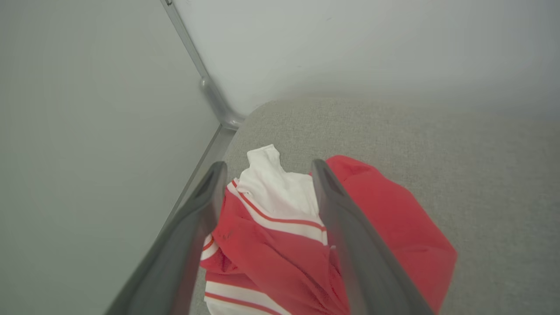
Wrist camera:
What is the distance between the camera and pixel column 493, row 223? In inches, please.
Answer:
8.3 inches
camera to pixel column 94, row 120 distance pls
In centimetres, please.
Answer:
35.1 centimetres
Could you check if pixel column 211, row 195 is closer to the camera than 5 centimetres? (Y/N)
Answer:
N
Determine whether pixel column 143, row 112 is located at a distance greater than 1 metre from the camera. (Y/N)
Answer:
N
